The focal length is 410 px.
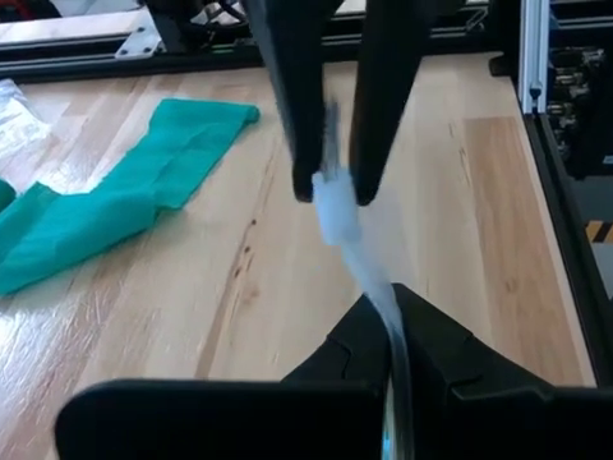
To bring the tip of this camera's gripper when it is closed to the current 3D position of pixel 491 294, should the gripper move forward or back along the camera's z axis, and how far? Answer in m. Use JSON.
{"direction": "forward", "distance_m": 0.156}

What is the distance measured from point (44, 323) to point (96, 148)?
200 mm

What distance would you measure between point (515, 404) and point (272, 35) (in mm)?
80

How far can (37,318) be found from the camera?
32.5cm

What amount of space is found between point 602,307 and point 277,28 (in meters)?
0.26

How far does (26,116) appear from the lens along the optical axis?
486 millimetres

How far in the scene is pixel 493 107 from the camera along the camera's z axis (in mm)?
376

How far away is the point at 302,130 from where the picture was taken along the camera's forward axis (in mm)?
91

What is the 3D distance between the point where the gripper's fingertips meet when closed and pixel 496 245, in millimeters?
212

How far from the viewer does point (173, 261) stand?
335mm

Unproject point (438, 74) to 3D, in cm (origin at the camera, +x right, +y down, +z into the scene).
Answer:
(14.0, -16.3, 42.4)

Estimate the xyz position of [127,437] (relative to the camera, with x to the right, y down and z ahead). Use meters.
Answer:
(-0.016, 0.018, 0.037)

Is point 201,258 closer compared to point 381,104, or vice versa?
point 381,104

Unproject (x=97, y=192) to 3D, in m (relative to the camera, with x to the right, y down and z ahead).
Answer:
(-0.174, -0.032, 0.364)

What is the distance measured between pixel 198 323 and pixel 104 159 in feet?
0.77

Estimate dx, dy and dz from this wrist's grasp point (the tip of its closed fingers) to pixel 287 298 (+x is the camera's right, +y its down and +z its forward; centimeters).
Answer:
(-3.2, 2.8, 18.6)

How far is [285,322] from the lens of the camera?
0.28 meters

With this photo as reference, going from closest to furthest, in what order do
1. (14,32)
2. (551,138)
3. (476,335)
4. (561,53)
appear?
1. (476,335)
2. (551,138)
3. (561,53)
4. (14,32)

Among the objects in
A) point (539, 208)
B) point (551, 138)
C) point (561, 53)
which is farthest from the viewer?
point (561, 53)

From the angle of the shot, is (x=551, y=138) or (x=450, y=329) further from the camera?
(x=551, y=138)

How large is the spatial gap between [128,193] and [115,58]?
0.867ft

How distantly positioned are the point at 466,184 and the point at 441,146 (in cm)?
5.1

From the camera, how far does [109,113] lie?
1.597 ft

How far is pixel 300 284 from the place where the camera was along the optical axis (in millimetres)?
298

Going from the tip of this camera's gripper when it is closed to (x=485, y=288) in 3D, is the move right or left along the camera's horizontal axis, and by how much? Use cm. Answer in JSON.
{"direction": "right", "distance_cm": 10.1}

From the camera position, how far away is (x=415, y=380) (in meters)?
0.07

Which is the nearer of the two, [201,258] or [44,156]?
[201,258]
